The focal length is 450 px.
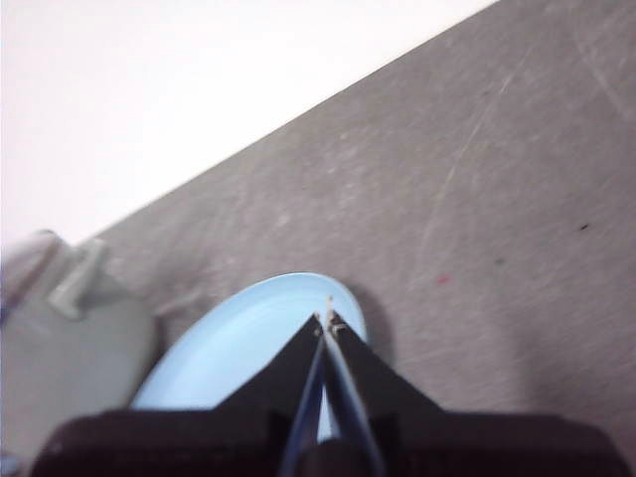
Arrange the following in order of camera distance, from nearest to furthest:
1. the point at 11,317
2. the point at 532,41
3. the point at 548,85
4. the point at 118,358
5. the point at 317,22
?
1. the point at 11,317
2. the point at 118,358
3. the point at 548,85
4. the point at 532,41
5. the point at 317,22

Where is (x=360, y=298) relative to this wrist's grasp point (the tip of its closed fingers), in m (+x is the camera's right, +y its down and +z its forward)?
(0.026, 0.020, 0.202)

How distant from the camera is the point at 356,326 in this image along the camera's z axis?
295mm

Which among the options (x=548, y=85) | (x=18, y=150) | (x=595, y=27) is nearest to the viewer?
(x=548, y=85)

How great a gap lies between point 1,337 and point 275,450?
0.315 metres

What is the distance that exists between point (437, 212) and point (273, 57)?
495 millimetres

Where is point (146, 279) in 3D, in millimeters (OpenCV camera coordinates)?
(-238, 57, 596)

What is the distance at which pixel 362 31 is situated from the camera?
705 millimetres

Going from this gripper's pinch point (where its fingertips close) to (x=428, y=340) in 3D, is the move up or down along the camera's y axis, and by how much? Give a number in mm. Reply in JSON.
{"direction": "down", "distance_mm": 37}

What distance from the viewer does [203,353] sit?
37.0cm

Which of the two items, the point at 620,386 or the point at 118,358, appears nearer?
the point at 620,386

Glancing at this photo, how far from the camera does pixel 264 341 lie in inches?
13.80

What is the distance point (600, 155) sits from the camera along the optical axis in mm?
309

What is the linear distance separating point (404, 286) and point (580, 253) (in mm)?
111

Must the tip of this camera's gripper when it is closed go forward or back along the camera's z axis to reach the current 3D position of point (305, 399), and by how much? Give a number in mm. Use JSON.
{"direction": "back", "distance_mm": 45}

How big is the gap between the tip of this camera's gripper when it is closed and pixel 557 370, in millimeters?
145

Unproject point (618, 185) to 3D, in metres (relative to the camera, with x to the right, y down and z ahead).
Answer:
(0.183, -0.032, 0.281)

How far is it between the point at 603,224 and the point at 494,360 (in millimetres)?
107

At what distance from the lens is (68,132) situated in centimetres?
82.4

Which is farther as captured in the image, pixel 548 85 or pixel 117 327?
pixel 548 85

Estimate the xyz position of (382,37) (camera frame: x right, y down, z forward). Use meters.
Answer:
(0.089, -0.316, 0.709)

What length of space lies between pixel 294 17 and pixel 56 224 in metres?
0.651

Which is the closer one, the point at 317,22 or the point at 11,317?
the point at 11,317

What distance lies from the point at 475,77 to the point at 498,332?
0.356 m

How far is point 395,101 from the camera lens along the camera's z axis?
0.585 metres

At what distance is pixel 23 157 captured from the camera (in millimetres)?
856

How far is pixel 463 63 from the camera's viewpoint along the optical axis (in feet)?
1.823
